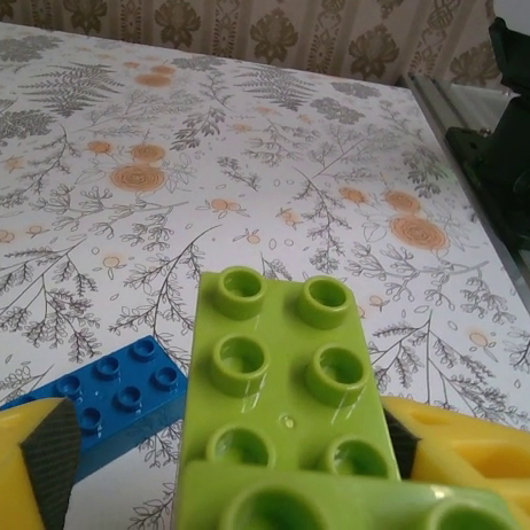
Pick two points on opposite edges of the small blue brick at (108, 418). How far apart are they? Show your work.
Real span ≈ 3.5 cm
Edge pixels: (79, 369), (128, 450)
Span in pixels = √((128 − 79)² + (450 − 369)²) = 95 px
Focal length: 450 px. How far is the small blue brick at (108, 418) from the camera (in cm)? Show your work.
Depth = focal length × real span / span in pixels = 450 × 3.5 / 95 = 16.6 cm
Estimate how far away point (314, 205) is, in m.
0.322
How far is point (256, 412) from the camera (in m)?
0.068
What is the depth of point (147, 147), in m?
0.366
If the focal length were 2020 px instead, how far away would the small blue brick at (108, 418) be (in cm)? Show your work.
Depth = focal length × real span / span in pixels = 2020 × 3.5 / 95 = 74.4 cm
